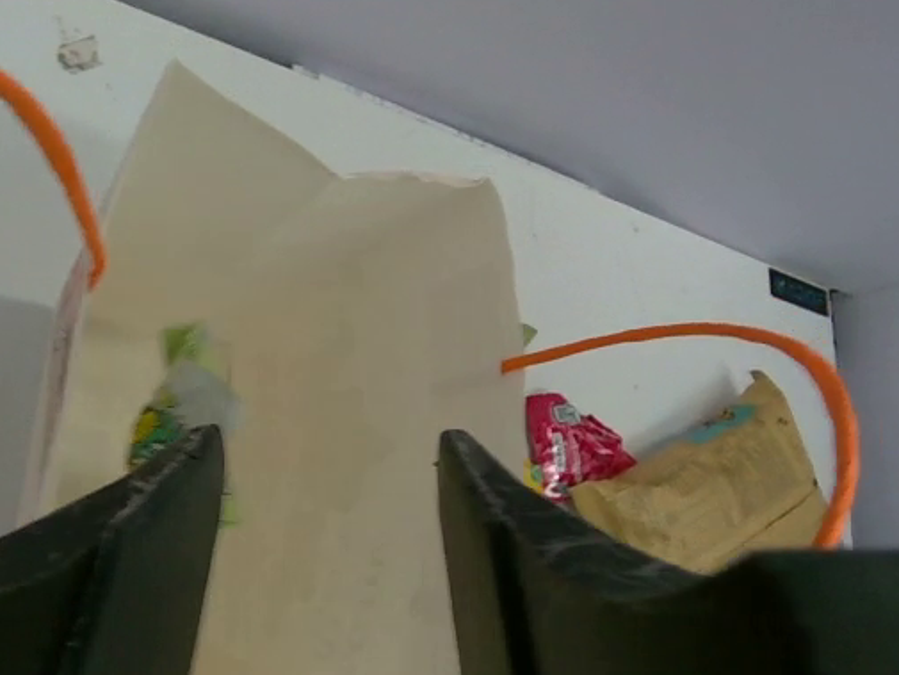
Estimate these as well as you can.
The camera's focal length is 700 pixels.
The axial distance from the jaws to the pink-red packet @ column 574, row 447 is 22.1 centimetres.
Aligning the TCP with the pink-red packet @ column 574, row 447 requires a shift to the right.
Counting only the direction the gripper points, the paper bag @ column 356, row 294 is ahead of the jaw tips by 12.2 centimetres.
